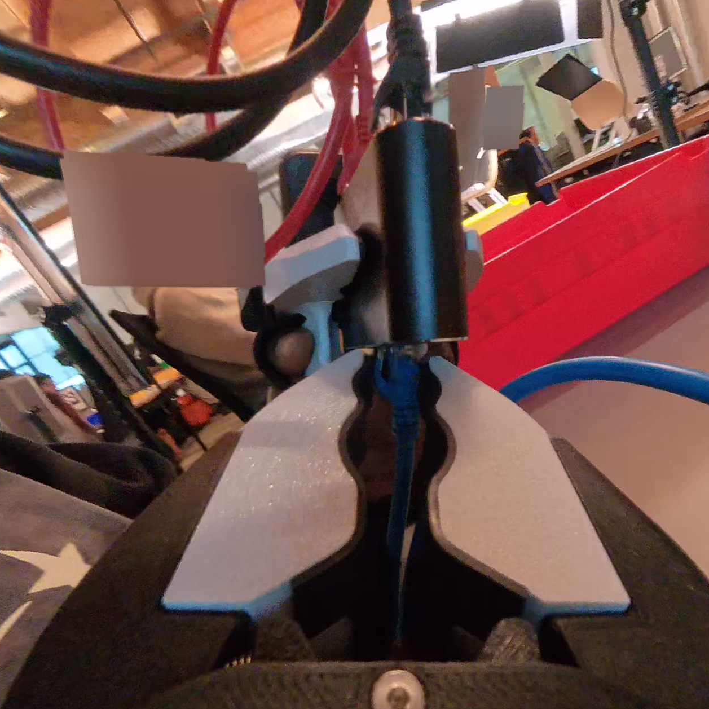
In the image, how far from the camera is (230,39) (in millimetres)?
4774

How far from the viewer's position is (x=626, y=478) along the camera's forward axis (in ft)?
0.678

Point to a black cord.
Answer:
[404,68]

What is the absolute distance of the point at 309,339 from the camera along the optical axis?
17.1 cm

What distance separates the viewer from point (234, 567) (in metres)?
0.068

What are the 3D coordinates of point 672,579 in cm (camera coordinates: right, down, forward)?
(4.7, 3.3, 6.0)

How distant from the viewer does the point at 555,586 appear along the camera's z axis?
0.061 meters

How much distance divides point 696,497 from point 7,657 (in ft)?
0.925

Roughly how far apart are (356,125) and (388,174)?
2.14 inches

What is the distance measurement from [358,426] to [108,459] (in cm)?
34.9

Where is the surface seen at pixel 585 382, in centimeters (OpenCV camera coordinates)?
(16.9, 2.2, 31.0)

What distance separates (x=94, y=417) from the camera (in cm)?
339.7

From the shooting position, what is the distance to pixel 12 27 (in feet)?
10.864

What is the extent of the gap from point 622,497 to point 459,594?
34mm

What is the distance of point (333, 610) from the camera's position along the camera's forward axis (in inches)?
2.76

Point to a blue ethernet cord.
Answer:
(399, 391)

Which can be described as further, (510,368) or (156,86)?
(510,368)

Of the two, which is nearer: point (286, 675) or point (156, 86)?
point (286, 675)

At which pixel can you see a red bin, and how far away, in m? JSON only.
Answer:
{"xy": [601, 250], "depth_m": 0.350}

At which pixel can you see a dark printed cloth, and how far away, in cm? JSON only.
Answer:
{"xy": [3, 549], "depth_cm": 22.9}
